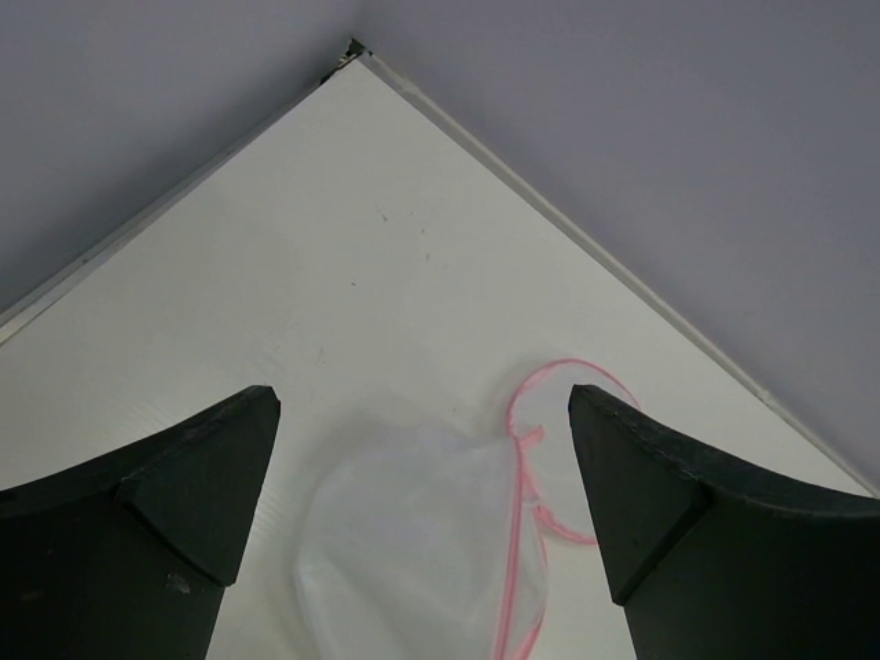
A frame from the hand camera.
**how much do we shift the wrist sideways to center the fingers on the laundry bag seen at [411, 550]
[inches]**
0.5 inches to the left

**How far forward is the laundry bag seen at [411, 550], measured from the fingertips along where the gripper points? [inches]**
1.0 inches

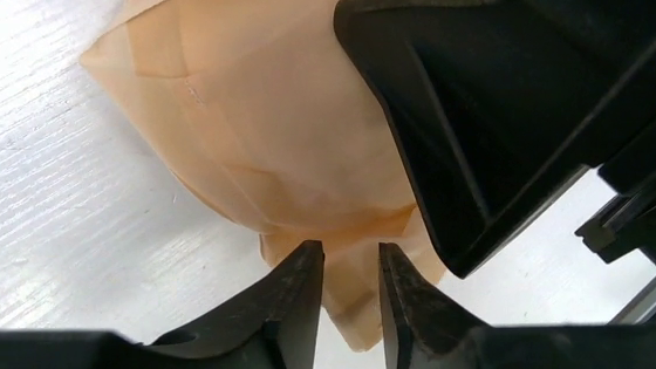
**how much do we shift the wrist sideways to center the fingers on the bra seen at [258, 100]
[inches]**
1.0 inches to the left

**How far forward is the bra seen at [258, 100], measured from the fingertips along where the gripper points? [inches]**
1.0 inches

